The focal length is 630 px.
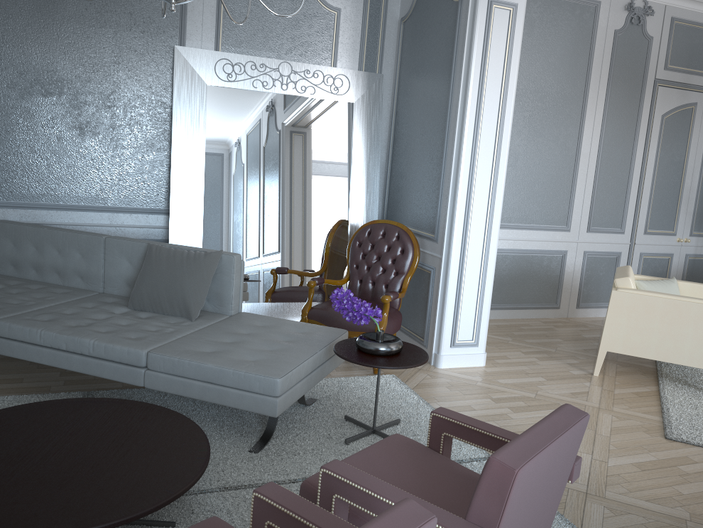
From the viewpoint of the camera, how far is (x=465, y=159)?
11.8 ft

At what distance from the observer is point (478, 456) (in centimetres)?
267

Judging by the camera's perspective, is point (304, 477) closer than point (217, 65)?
Yes

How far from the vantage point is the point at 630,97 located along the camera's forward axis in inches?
205

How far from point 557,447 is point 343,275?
117 inches

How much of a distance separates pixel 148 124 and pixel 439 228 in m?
1.91

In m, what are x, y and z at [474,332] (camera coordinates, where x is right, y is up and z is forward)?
(0.75, -0.42, 3.84)

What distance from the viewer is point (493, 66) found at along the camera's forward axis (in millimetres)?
3556

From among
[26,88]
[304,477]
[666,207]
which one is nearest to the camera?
[304,477]

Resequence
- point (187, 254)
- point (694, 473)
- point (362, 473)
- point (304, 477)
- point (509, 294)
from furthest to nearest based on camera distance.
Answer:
point (509, 294), point (187, 254), point (694, 473), point (304, 477), point (362, 473)

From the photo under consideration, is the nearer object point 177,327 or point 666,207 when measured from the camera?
point 177,327

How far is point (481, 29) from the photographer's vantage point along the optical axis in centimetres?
349

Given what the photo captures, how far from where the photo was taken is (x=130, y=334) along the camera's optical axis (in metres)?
2.76

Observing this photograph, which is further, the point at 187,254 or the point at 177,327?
the point at 187,254

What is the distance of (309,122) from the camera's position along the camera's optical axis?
4.18 m

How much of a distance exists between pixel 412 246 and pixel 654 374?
5.76 ft

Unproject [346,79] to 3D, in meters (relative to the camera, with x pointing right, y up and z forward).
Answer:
(-0.03, 1.25, 4.24)

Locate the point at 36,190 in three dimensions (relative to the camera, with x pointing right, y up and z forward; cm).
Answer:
(-188, 44, 375)

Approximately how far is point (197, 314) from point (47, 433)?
103 centimetres

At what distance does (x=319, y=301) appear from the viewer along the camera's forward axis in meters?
4.30

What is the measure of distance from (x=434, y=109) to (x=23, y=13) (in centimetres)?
244

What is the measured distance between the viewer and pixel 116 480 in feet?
6.02

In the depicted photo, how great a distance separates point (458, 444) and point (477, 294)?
1.24 m
